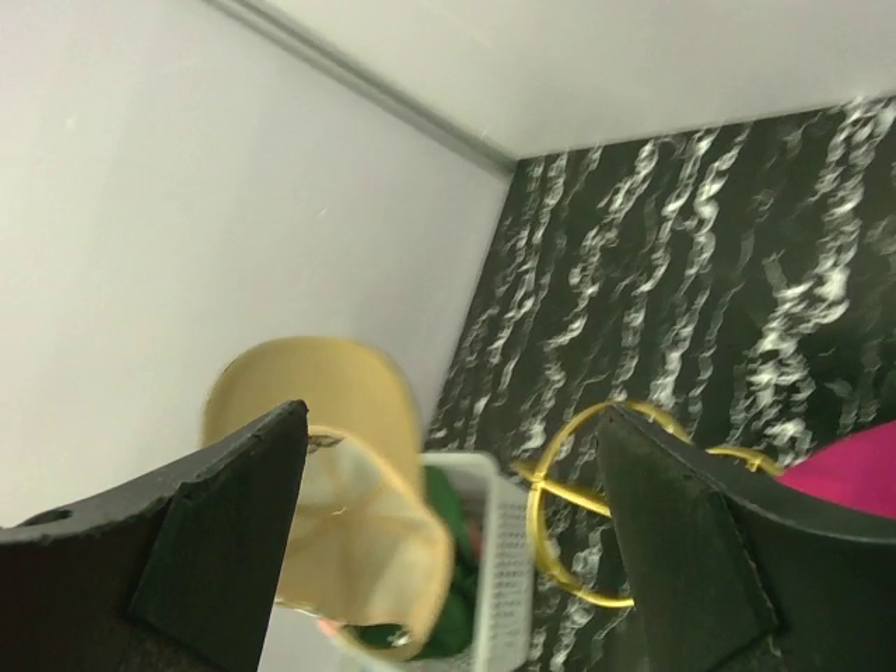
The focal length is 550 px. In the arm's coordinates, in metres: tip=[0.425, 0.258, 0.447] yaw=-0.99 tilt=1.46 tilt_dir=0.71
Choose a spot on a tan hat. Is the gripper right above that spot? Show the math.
Tan hat: at (368, 560)
Where the gripper would land: right of the image
Gap right in the image ≈ -0.347 m
Gap up in the image ≈ 0.020 m
Image right, in the arm's axes = (cos(yaw), sin(yaw)) = (cos(-0.99), sin(-0.99)) = (0.549, -0.836)
Image up, in the arm's axes = (-sin(yaw), cos(yaw)) = (0.836, 0.549)
Move = gap right × image right + gap up × image up = -0.347 × (0.549, -0.836) + 0.020 × (0.836, 0.549) = (-0.174, 0.301) m
Goal = tip + move = (0.425, 0.258) + (-0.174, 0.301) = (0.251, 0.559) m
Distance to move = √((-0.174)² + 0.301²) = 0.348 m
Lined up (within 0.02 m)? 0.348 ≥ 0.02, so no
